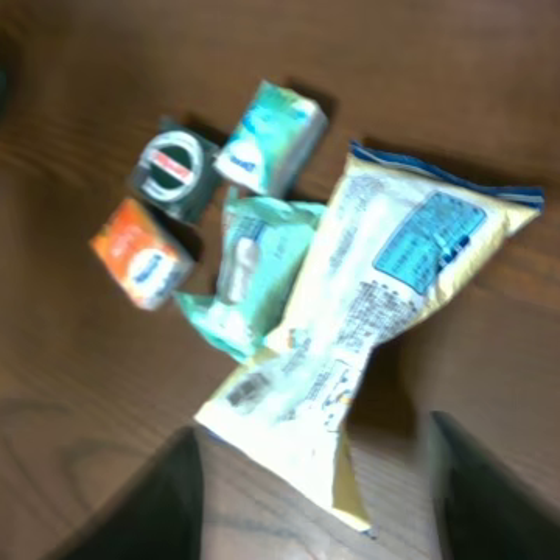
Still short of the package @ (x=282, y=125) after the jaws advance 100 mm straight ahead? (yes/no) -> Yes.
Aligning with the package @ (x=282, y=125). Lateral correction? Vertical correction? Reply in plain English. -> Roughly 14 mm left and 23 mm up.
